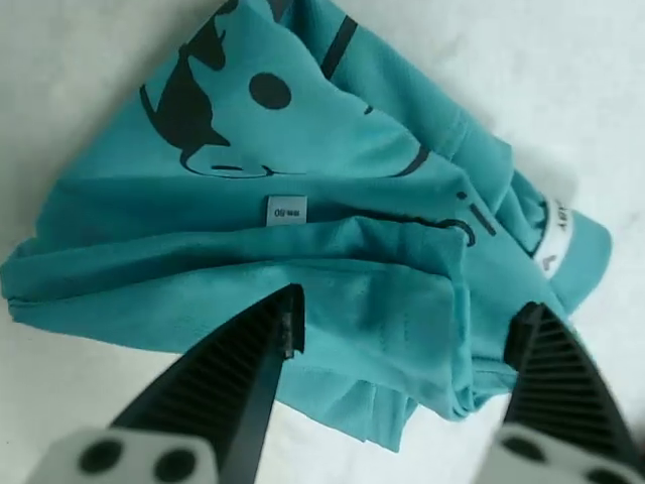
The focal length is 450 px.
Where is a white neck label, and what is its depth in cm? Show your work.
Location: (552, 236)
Endpoints: (546, 276), (562, 203)
Size in the image = sqrt((562 - 546)^2 + (276 - 203)^2) = 75 px
Real size: about 2.4 cm
Depth = focal length * real size / size in the image = 450 * 2.4 / 75 = 14.4 cm
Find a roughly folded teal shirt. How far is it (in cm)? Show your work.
Location: (302, 203)
Endpoints: (118, 113), (475, 409)
Size in the image = sqrt((475 - 118)^2 + (409 - 113)^2) = 464 px
Real size: about 15.7 cm
Depth = focal length * real size / size in the image = 450 * 15.7 / 464 = 15.2 cm
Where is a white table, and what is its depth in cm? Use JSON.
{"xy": [82, 59], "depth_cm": 15.0}
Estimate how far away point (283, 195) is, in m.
0.151
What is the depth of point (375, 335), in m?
0.137
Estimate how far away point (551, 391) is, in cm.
8.9
